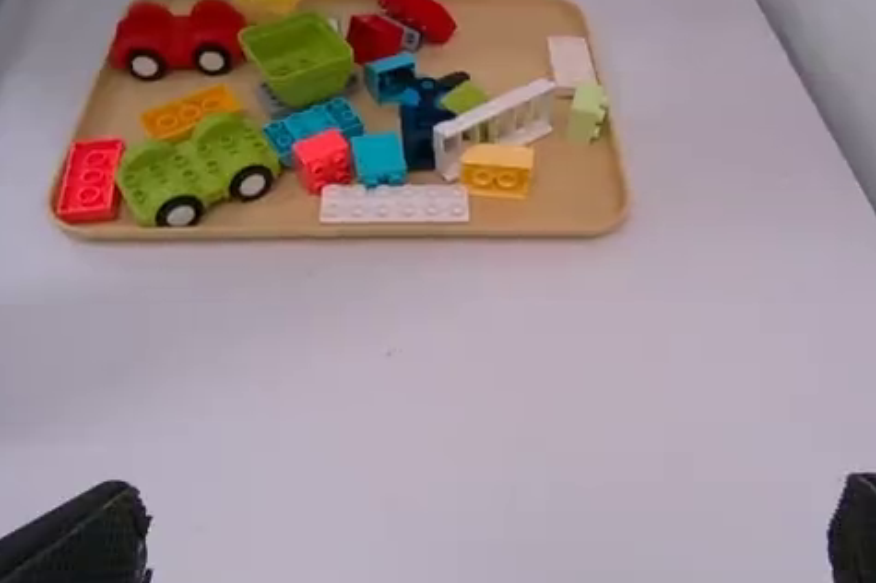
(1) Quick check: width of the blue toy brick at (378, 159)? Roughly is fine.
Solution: 3 centimeters.
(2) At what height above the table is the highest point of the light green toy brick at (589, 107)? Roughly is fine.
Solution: 3 centimeters.
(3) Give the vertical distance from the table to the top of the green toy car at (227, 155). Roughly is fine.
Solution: 3 centimeters.
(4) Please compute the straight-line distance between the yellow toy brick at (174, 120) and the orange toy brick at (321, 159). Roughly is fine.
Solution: 11 centimeters.
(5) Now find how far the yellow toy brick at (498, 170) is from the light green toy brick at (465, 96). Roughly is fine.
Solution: 7 centimeters.
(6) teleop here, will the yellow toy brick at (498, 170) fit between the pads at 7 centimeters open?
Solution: Yes.
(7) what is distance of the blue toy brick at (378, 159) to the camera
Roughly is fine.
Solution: 48 centimeters.
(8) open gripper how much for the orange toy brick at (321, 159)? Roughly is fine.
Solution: 4 centimeters.
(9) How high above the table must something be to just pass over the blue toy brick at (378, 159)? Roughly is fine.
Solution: 3 centimeters.
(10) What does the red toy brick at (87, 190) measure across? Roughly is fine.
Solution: 3 centimeters.
